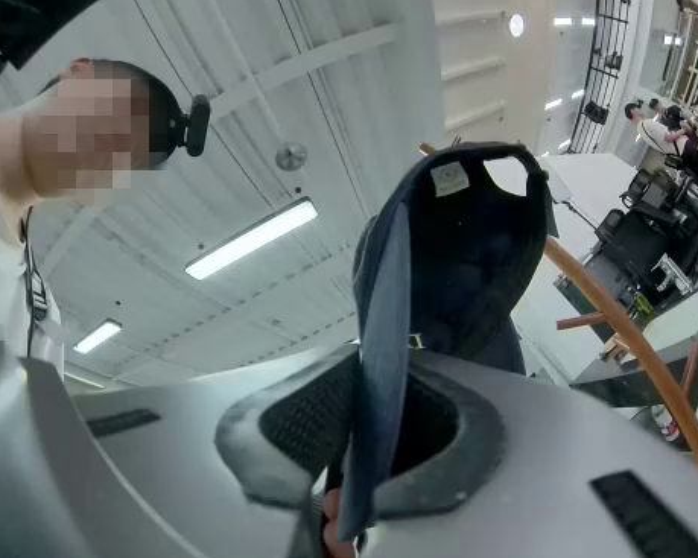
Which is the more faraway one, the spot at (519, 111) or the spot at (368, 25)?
the spot at (519, 111)
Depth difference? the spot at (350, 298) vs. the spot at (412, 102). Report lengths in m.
about 2.5 m
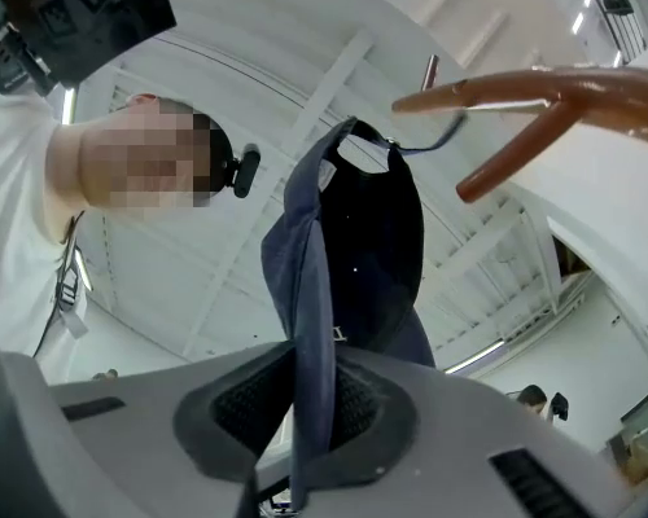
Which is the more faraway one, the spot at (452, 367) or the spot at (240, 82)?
the spot at (452, 367)
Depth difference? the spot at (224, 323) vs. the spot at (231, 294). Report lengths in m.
about 0.4 m
